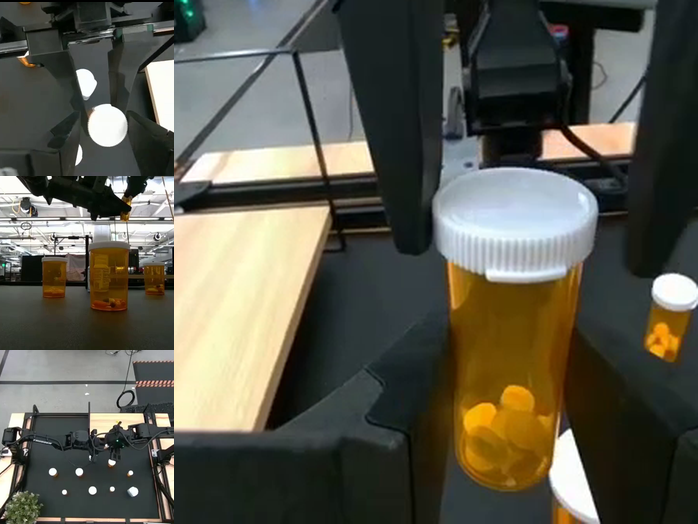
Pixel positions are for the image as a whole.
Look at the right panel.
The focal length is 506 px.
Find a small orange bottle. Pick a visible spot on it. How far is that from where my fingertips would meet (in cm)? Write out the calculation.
Where the fingertips would meet: at (505, 337), depth ≈ 11.0 cm
Small orange bottle: at (672, 321), depth ≈ 30.9 cm
Ahead = object depth - fingertip depth = 30.9 - 11.0 = 19.9 cm
Right of the fingertips ≈ 12.2 cm
Down from the fingertips ≈ 2.5 cm
Total distance = sqrt(ahead^2 + right^2 + down^2) = sqrt(19.9^2 + 12.2^2 + 2.5^2) = 23.5 cm
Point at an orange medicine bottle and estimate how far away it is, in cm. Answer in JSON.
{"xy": [510, 352], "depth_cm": 8.4}
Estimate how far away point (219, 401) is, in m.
0.287
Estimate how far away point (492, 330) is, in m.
0.082
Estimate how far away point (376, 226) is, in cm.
47.4
